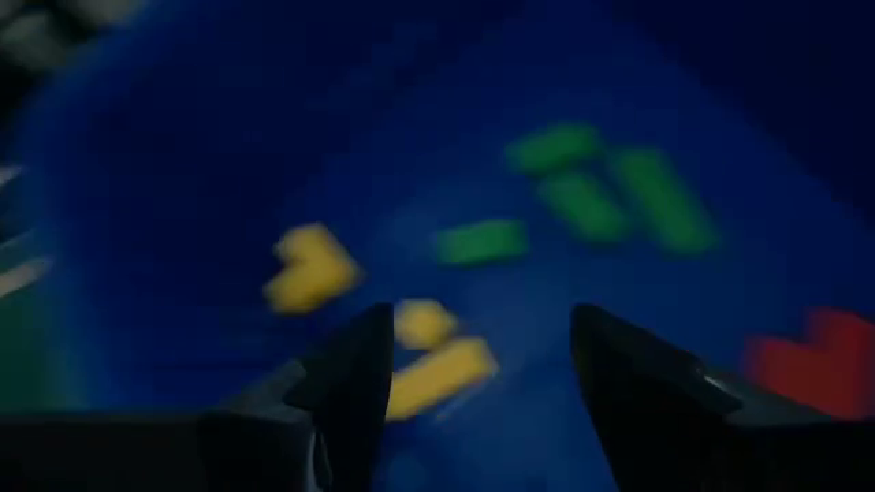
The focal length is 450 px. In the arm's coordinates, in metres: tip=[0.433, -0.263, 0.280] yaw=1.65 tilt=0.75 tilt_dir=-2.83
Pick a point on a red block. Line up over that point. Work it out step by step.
Red block: pixel (818, 373)
Going straight down, the gripper lands at: (523, 389)
Error right in the image ≈ 0.191 m
Error up in the image ≈ 0.007 m
Image right, in the arm's axes = (cos(yaw), sin(yaw)) = (cos(1.65), sin(1.65)) = (-0.079, 0.997)
Image up, in the arm's axes = (-sin(yaw), cos(yaw)) = (-0.997, -0.079)
Move = error right × image right + error up × image up = 0.191 × (-0.079, 0.997) + 0.007 × (-0.997, -0.079) = (-0.022, 0.190) m
Target = tip + move = (0.433, -0.263) + (-0.022, 0.190) = (0.411, -0.073) m
Distance to move = √((-0.022)² + 0.190²) = 0.191 m
Lined up to begin with (within 0.02 m)? 0.191 ≥ 0.02, so no
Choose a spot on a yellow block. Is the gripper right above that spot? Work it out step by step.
Yellow block: pixel (460, 364)
Going straight down, the gripper lands at: (523, 389)
Error right in the image ≈ -0.048 m
Error up in the image ≈ 0.019 m
Image right, in the arm's axes = (cos(yaw), sin(yaw)) = (cos(1.65), sin(1.65)) = (-0.079, 0.997)
Image up, in the arm's axes = (-sin(yaw), cos(yaw)) = (-0.997, -0.079)
Move = error right × image right + error up × image up = -0.048 × (-0.079, 0.997) + 0.019 × (-0.997, -0.079) = (-0.015, -0.049) m
Target = tip + move = (0.433, -0.263) + (-0.015, -0.049) = (0.418, -0.312) m
Distance to move = √((-0.015)² + (-0.049)²) = 0.051 m
Lined up (within 0.02 m)? 0.051 ≥ 0.02, so no
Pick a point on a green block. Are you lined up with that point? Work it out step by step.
Green block: pixel (487, 241)
Going straight down, the gripper lands at: (523, 389)
Error right in the image ≈ -0.023 m
Error up in the image ≈ 0.118 m
Image right, in the arm's axes = (cos(yaw), sin(yaw)) = (cos(1.65), sin(1.65)) = (-0.079, 0.997)
Image up, in the arm's axes = (-sin(yaw), cos(yaw)) = (-0.997, -0.079)
Move = error right × image right + error up × image up = -0.023 × (-0.079, 0.997) + 0.118 × (-0.997, -0.079) = (-0.116, -0.032) m
Target = tip + move = (0.433, -0.263) + (-0.116, -0.032) = (0.317, -0.295) m
Distance to move = √((-0.116)² + (-0.032)²) = 0.120 m
Lined up (within 0.02 m)? 0.120 ≥ 0.02, so no
